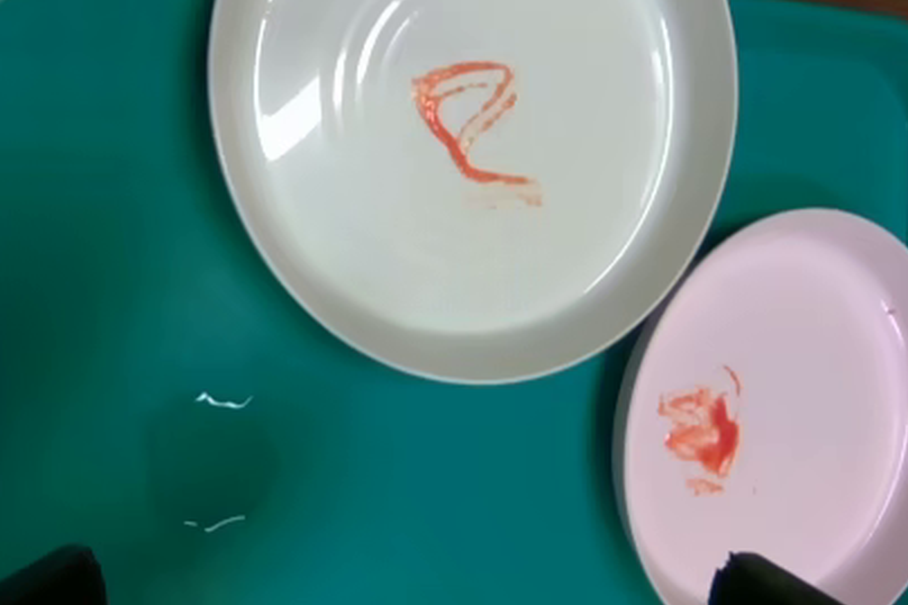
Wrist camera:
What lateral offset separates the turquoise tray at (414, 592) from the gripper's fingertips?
Right 0.003 metres

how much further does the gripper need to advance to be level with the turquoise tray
Approximately 0.125 metres

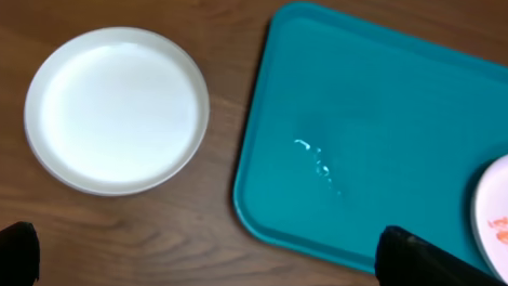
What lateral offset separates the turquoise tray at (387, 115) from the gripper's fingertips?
Right 0.223 metres

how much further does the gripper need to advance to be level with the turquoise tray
Approximately 0.320 metres

